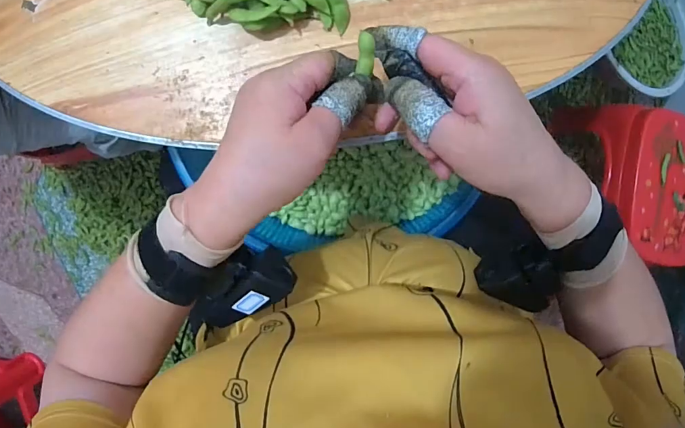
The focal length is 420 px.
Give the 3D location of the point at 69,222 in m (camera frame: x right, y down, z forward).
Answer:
(-0.854, 0.048, 1.113)

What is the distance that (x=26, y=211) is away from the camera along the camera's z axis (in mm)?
1084

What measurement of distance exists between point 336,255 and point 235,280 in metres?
0.113

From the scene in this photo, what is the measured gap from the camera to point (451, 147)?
22.1 centimetres

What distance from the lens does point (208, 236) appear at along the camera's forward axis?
8.67 inches

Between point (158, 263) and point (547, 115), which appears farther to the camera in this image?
point (547, 115)

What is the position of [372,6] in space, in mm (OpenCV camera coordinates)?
(29, -167, 310)

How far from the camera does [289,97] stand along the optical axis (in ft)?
0.720

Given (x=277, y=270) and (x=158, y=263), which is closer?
(x=158, y=263)

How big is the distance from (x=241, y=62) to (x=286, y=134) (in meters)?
0.135

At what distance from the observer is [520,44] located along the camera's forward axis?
12.46 inches

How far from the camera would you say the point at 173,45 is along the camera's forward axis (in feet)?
1.014

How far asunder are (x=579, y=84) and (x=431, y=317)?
99.4 centimetres

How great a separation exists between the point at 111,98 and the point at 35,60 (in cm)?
11.1

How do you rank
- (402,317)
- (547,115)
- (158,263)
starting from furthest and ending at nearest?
(547,115) > (402,317) > (158,263)

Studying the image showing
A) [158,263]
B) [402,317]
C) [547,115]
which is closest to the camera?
[158,263]

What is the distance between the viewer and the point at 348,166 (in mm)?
517

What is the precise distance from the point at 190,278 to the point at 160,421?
0.088 meters

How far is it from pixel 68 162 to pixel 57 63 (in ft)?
3.054

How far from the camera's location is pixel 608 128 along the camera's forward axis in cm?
78.2

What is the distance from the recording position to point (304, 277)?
1.110ft

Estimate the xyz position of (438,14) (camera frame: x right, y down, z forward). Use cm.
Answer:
(8.6, -16.1, 31.2)
